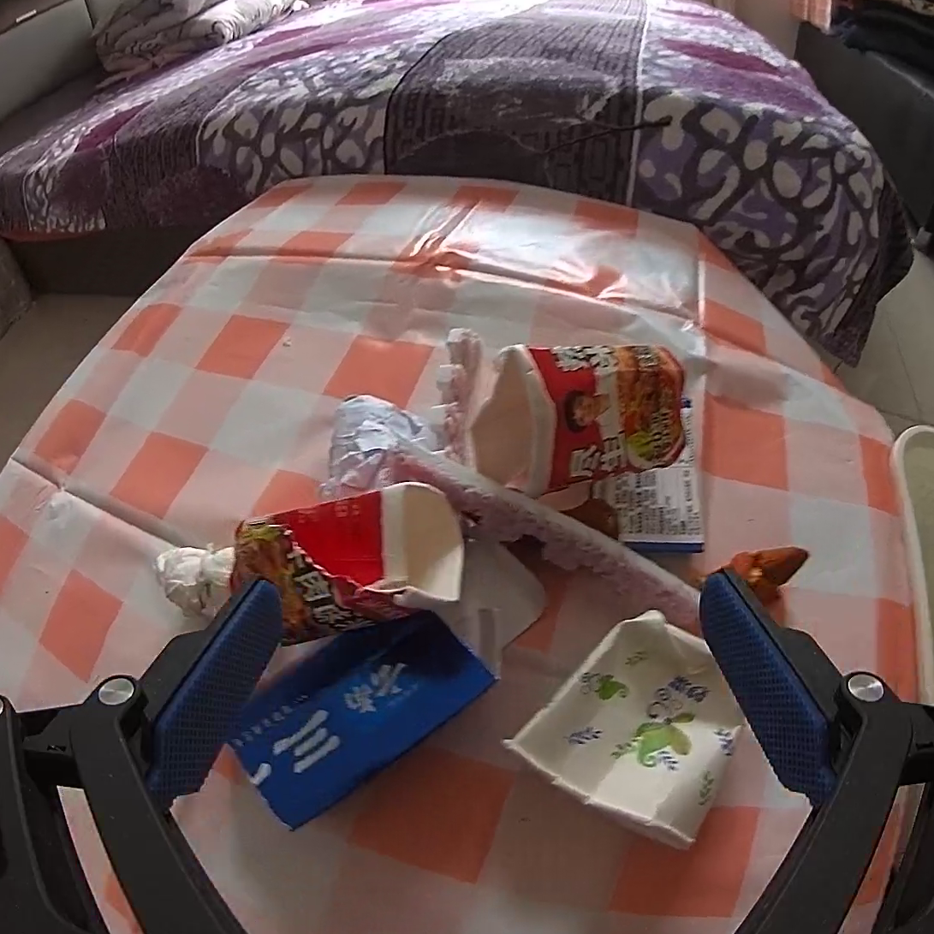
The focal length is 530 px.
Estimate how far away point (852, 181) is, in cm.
39.1
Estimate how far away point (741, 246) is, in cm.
46.3
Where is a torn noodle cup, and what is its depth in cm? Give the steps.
Location: (375, 556)
Edge pixels: (332, 500), (361, 626)
Span in the image = √((361 − 332)² + (626 − 500)²) = 129 px
Physical span ≈ 4.7 cm
Distance from the camera = focal length × physical span ÷ span in the image = 530 × 4.7 ÷ 129 = 19.3 cm
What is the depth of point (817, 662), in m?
0.070
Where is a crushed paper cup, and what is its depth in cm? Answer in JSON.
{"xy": [637, 734], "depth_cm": 17.3}
